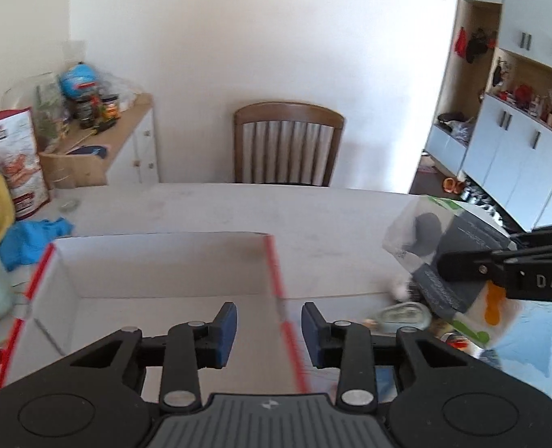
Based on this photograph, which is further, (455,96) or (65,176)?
(455,96)

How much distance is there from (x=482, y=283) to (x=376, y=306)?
0.935ft

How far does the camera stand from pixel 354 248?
52.8cm

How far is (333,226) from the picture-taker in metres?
0.572

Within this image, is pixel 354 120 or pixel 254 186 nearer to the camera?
pixel 254 186

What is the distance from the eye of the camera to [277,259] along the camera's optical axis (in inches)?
19.20

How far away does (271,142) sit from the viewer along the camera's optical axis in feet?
4.072

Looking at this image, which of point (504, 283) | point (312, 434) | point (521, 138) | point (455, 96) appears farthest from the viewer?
point (455, 96)

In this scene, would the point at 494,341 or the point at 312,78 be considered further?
the point at 312,78

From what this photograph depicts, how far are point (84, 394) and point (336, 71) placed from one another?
132.9 cm

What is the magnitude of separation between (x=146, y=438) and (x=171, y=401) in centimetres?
1.3

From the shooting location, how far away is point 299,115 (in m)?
1.168

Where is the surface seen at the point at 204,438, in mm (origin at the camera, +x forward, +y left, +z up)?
(44, 13, -39)

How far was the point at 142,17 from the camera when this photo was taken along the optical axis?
87.4cm

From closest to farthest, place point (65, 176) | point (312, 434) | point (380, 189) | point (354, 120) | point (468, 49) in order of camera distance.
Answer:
point (312, 434) → point (65, 176) → point (354, 120) → point (380, 189) → point (468, 49)

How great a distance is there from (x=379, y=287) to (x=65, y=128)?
0.990 meters

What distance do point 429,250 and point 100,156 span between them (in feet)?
2.435

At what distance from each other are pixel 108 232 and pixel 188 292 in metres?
0.223

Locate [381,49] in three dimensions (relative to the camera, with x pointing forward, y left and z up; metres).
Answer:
(1.101, -0.459, 0.758)

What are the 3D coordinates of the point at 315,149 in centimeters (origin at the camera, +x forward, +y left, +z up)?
(128.4, -17.2, 32.4)

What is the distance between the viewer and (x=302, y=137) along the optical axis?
4.116 feet

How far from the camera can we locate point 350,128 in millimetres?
1322

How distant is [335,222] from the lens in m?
0.582
